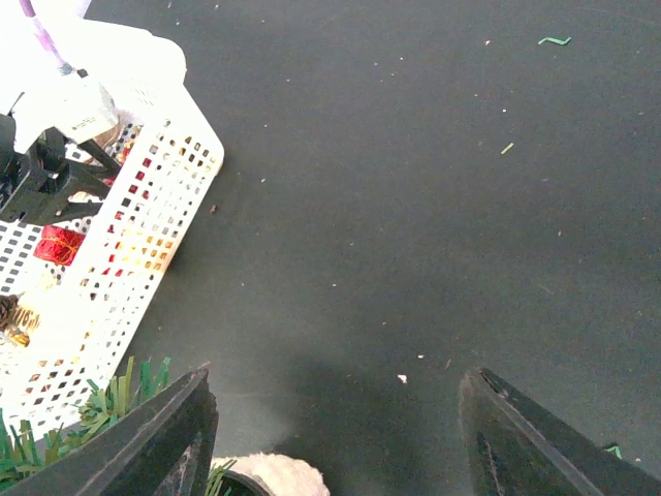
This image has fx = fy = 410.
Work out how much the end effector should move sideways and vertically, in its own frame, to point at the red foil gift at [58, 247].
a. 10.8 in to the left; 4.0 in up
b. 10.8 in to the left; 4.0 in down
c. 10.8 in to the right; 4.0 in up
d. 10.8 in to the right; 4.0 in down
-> b
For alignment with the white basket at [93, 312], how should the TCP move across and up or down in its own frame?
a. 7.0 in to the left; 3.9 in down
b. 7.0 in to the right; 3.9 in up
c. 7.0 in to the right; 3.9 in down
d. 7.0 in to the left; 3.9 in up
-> a
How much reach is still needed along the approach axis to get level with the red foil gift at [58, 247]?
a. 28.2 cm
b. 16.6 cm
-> a
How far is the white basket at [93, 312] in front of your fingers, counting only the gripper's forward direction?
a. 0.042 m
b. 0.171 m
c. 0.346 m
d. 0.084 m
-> b
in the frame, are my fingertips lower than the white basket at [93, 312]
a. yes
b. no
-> a
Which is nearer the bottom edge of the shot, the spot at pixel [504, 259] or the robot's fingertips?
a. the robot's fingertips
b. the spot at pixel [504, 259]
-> a
